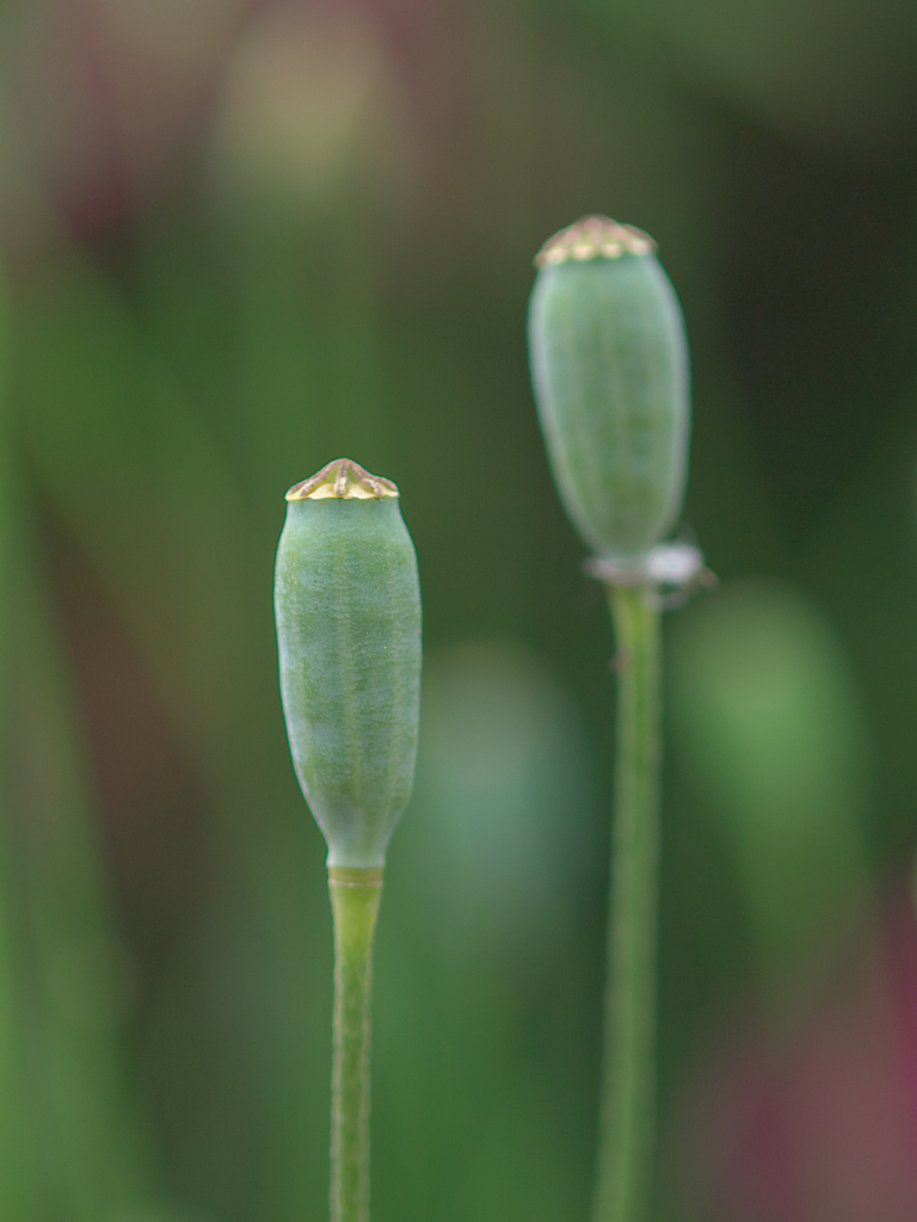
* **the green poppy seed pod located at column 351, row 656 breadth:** 0.7 centimeters
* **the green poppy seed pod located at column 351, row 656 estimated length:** 2.0 centimeters
